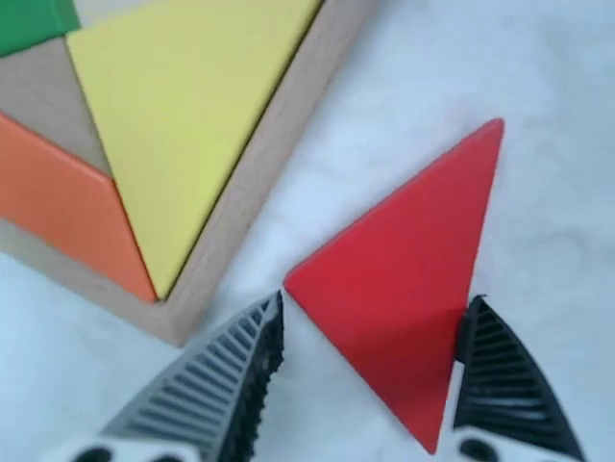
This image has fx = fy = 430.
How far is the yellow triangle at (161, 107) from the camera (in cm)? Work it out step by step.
True span ≈ 4.8 cm
Endpoints: (74, 61), (240, 149)
Span in pixels = √((240 - 74)² + (149 - 61)²) = 188 px
Depth = focal length · true span / span in pixels = 430 · 4.8 / 188 = 11.0 cm
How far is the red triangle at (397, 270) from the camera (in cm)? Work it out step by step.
True span ≈ 4.2 cm
Endpoints: (314, 253), (468, 286)
Span in pixels = √((468 - 314)² + (286 - 253)²) = 157 px
Depth = focal length · true span / span in pixels = 430 · 4.2 / 157 = 11.5 cm
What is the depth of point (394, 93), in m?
0.112
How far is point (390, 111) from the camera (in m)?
0.113
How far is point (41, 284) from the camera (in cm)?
13.5
